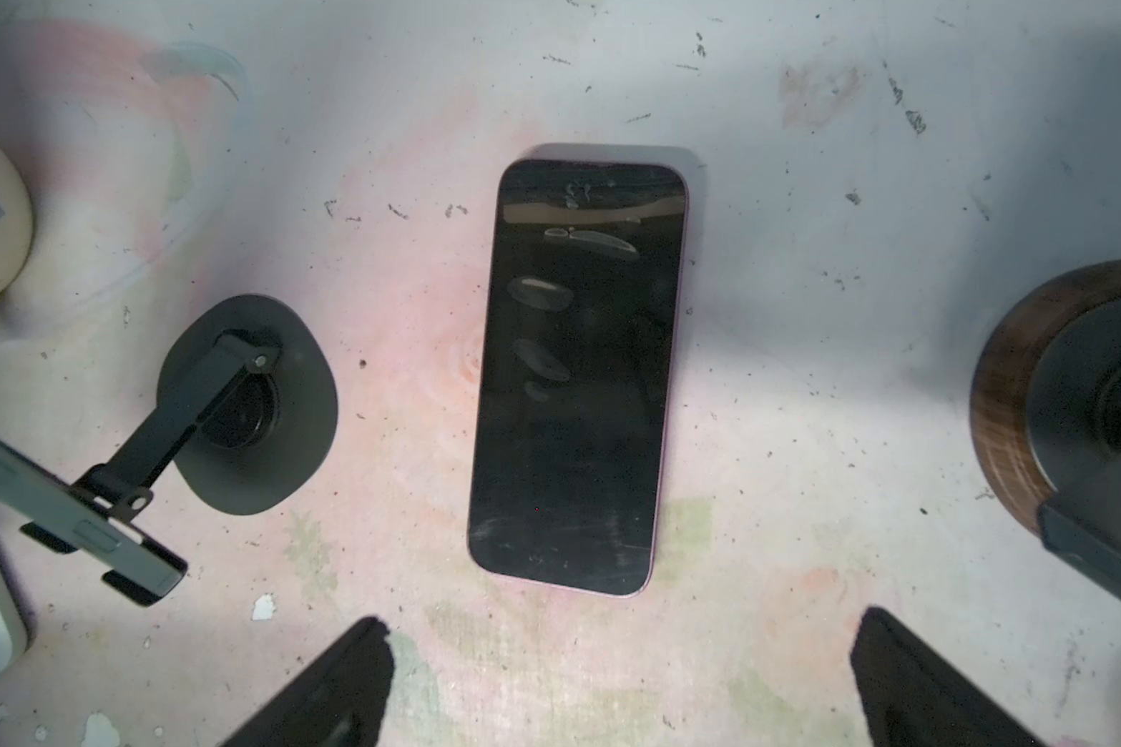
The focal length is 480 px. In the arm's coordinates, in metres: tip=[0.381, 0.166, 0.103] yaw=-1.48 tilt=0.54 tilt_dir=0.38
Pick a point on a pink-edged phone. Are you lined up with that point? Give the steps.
Pink-edged phone: pixel (576, 374)
Where the gripper would land: (646, 523)
Gap right in the image ≈ -0.025 m
Gap up in the image ≈ 0.049 m
Image right, in the arm's axes = (cos(yaw), sin(yaw)) = (cos(-1.48), sin(-1.48)) = (0.091, -0.996)
Image up, in the arm's axes = (-sin(yaw), cos(yaw)) = (0.996, 0.091)
Move = gap right · image right + gap up · image up = -0.025 · (0.091, -0.996) + 0.049 · (0.996, 0.091) = (0.047, 0.029) m
New position = tip + move = (0.381, 0.166) + (0.047, 0.029) = (0.428, 0.195) m
Distance to move = √(0.047² + 0.029²) = 0.055 m
Lined up (within 0.02 m)? 0.055 ≥ 0.02, so no
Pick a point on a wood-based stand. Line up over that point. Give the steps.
Wood-based stand: pixel (1008, 387)
Where the gripper would land: (646, 523)
Gap right in the image ≈ 0.119 m
Gap up in the image ≈ 0.045 m
Image right, in the arm's axes = (cos(yaw), sin(yaw)) = (cos(-1.48), sin(-1.48)) = (0.091, -0.996)
Image up, in the arm's axes = (-sin(yaw), cos(yaw)) = (0.996, 0.091)
Move = gap right · image right + gap up · image up = 0.119 · (0.091, -0.996) + 0.045 · (0.996, 0.091) = (0.056, -0.114) m
New position = tip + move = (0.381, 0.166) + (0.056, -0.114) = (0.437, 0.052) m
Distance to move = √(0.056² + (-0.114)²) = 0.127 m
Lined up before the move (within 0.02 m)? 0.127 ≥ 0.02, so no
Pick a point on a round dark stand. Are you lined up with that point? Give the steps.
Round dark stand: pixel (247, 402)
Where the gripper would land: (646, 523)
Gap right in the image ≈ -0.162 m
Gap up in the image ≈ 0.039 m
Image right, in the arm's axes = (cos(yaw), sin(yaw)) = (cos(-1.48), sin(-1.48)) = (0.091, -0.996)
Image up, in the arm's axes = (-sin(yaw), cos(yaw)) = (0.996, 0.091)
Move = gap right · image right + gap up · image up = -0.162 · (0.091, -0.996) + 0.039 · (0.996, 0.091) = (0.024, 0.165) m
New position = tip + move = (0.381, 0.166) + (0.024, 0.165) = (0.405, 0.331) m
Distance to move = √(0.024² + 0.165²) = 0.167 m
Lined up (within 0.02 m)? 0.167 ≥ 0.02, so no
